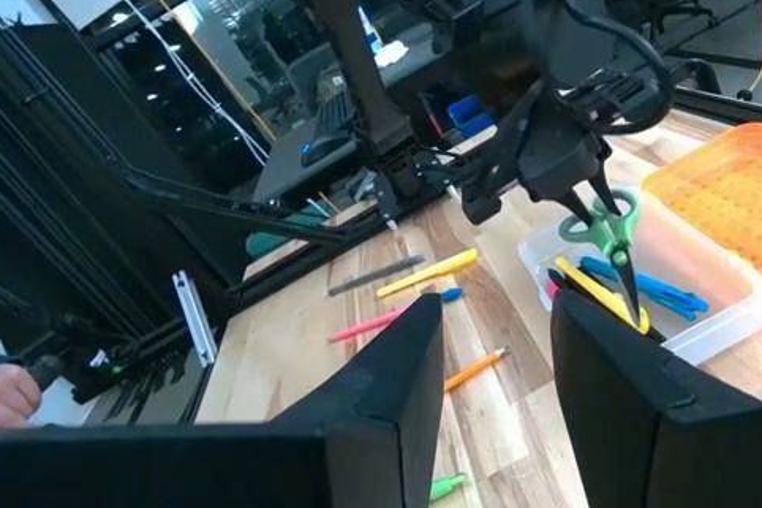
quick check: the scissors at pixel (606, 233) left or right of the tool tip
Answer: right
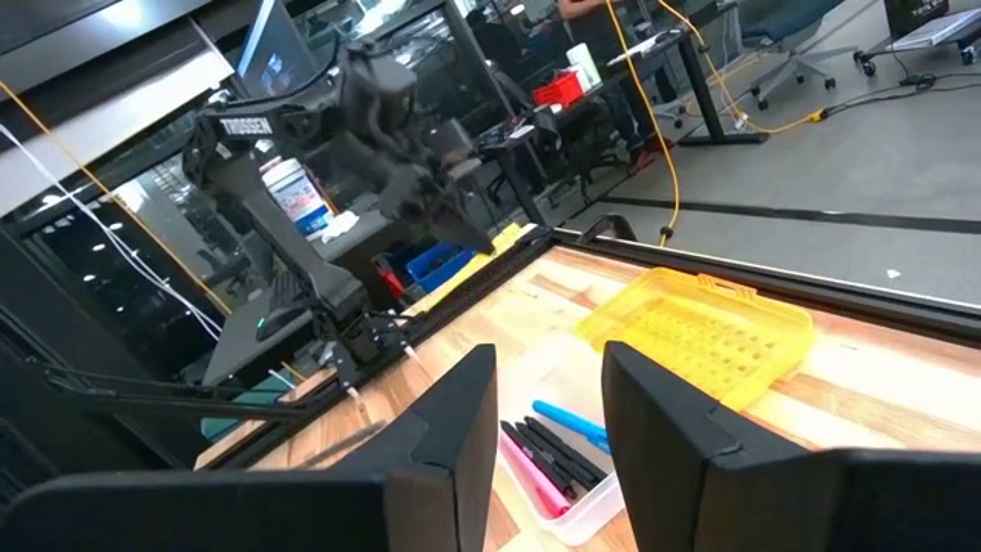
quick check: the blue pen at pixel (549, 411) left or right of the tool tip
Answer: right
